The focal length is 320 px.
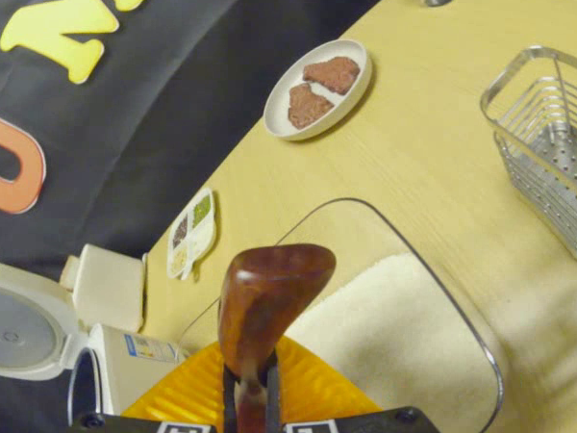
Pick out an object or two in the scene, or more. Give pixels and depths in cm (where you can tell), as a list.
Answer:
- open cooker [12,327]: 24.2 cm
- small seasoning tray [194,234]: 53.5 cm
- wire chopstick holder [575,147]
- wooden spoon [262,306]: 8.1 cm

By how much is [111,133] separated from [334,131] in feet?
1.598

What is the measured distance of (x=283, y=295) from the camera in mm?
80

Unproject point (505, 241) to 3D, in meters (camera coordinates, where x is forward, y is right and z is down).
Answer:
(0.184, 0.161, 0.020)

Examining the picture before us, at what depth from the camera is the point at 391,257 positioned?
0.255 metres

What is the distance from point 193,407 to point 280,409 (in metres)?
0.027

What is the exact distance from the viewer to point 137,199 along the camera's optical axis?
26.84 inches

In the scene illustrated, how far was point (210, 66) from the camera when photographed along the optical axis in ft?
1.775

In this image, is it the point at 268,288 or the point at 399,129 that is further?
the point at 399,129

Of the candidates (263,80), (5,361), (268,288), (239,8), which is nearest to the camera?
(268,288)

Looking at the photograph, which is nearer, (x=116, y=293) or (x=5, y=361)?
(x=5, y=361)

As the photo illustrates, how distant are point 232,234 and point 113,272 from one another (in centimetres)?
31.4

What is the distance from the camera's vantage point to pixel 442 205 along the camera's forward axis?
24.0 cm

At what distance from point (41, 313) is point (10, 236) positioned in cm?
61.8

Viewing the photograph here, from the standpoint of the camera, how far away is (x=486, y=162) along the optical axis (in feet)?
0.721

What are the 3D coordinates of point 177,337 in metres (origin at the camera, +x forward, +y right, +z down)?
(0.449, -0.177, 0.228)

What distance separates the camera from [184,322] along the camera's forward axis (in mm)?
455

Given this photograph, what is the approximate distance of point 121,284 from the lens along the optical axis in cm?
55.9
